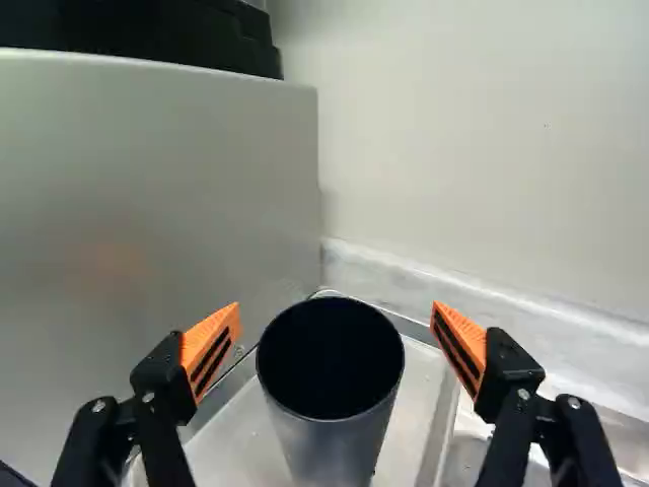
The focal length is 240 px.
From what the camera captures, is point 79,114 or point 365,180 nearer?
point 79,114

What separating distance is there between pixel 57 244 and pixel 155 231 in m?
0.05

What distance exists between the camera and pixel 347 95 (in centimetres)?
33.7

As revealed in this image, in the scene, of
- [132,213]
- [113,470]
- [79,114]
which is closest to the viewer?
[113,470]

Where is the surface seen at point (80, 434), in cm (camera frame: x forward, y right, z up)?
(8.8, -9.7, -6.9)

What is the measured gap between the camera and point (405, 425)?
25.7cm

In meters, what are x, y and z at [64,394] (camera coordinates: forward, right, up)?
(0.150, -0.175, -0.092)

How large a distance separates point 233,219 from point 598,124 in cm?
36.5

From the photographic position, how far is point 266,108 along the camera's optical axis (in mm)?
229

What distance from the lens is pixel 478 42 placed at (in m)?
0.25

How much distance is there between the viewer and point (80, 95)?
0.12 meters

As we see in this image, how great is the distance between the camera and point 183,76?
0.16 meters

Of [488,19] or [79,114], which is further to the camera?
[488,19]

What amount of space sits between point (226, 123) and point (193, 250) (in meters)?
0.11

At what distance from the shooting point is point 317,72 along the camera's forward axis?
34.4cm

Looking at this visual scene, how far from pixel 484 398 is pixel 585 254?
274mm

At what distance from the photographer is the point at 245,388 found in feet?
0.96
